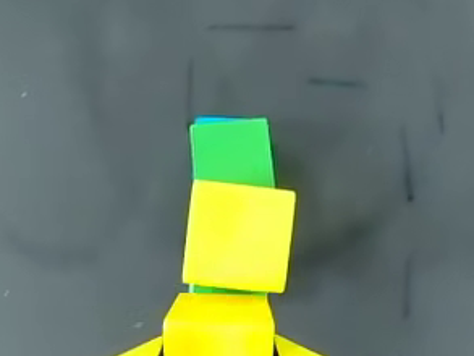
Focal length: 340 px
Prompt: Can you estimate how wide the yellow cube at (240, 224) actually is? Answer in a sentence.
Response: The true width of the yellow cube at (240, 224) is 2.9 centimeters.

Prompt: Can you estimate how far the yellow cube at (240, 224) is from the green cube at (228, 148)? Answer in a sentence.
Response: distance from the green cube at (228, 148) to the yellow cube at (240, 224) is roughly 4.1 centimeters

Prompt: The yellow cube at (240, 224) or the green cube at (228, 148), which one's closer? Answer in a sentence.
Response: Of the green cube at (228, 148) and the yellow cube at (240, 224), the one in front from the camera's view is the yellow cube.

